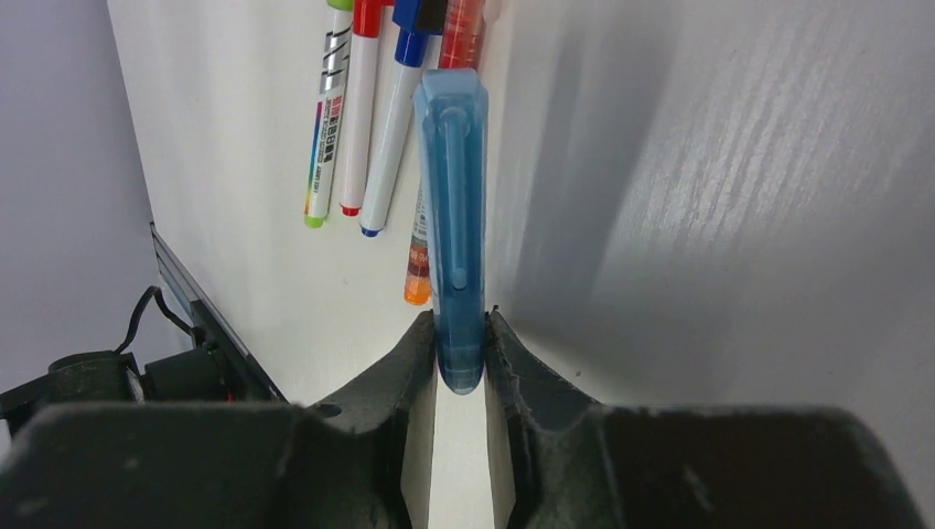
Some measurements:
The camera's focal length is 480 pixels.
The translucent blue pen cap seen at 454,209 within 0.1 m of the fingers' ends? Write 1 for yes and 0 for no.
1
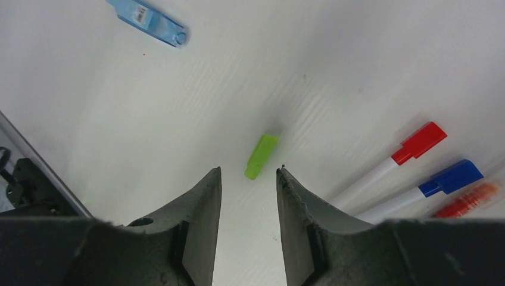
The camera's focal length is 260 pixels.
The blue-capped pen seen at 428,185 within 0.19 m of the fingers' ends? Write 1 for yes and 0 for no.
1
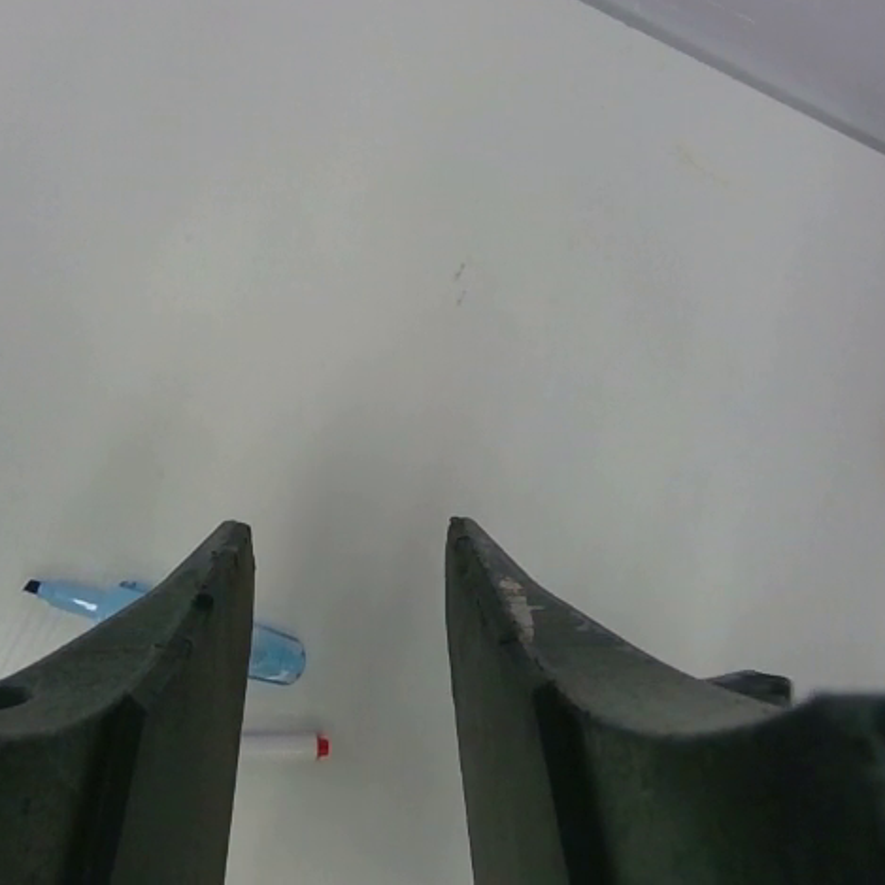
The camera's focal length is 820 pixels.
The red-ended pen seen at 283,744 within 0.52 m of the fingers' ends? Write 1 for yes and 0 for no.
1
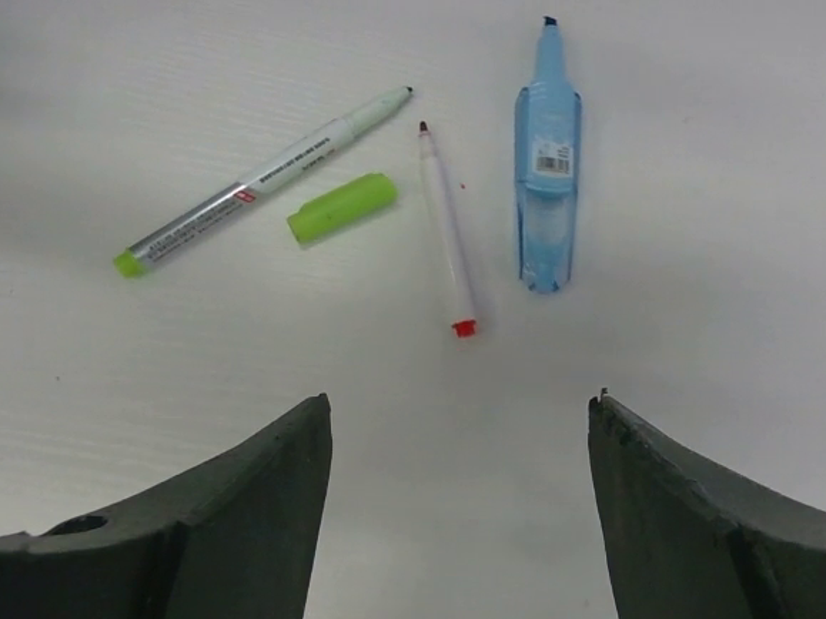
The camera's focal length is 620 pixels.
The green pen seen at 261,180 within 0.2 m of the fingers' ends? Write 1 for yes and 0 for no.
1
